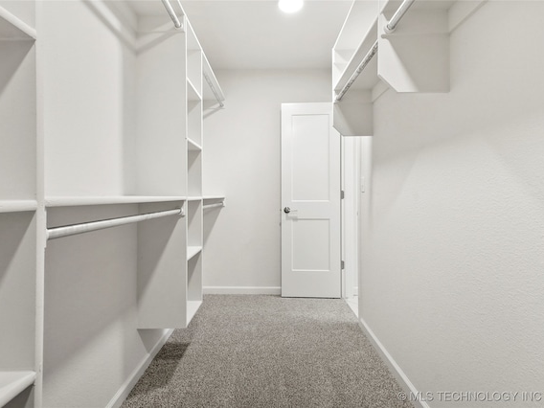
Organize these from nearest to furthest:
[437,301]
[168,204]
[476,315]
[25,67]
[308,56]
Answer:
[25,67]
[476,315]
[437,301]
[168,204]
[308,56]

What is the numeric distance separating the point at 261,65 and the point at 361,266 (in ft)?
7.62

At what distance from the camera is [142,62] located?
1.76m

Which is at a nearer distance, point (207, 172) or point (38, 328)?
point (38, 328)

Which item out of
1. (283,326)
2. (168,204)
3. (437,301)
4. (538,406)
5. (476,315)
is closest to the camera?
(538,406)

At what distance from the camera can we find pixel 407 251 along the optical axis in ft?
5.45

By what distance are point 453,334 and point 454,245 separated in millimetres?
347

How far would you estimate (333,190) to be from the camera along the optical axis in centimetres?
332

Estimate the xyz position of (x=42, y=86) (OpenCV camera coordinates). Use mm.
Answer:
(-450, -230, 609)

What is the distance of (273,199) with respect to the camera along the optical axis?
3493 millimetres

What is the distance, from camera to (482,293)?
1.07 meters

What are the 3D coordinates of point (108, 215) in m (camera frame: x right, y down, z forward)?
(-0.74, 0.05, 1.42)

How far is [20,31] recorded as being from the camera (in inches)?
22.3

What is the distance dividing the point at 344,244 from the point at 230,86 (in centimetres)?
213

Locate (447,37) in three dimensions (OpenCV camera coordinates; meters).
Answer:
(0.69, -0.65, 1.25)

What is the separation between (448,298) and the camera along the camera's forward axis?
1.27m

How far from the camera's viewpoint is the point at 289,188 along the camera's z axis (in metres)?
3.34

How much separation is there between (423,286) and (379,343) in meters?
0.79

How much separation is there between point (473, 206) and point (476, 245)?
14 centimetres

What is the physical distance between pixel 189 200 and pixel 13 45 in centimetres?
144

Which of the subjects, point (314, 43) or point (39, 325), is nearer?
point (39, 325)

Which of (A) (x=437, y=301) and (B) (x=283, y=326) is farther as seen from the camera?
(B) (x=283, y=326)

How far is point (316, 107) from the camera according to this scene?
3298mm
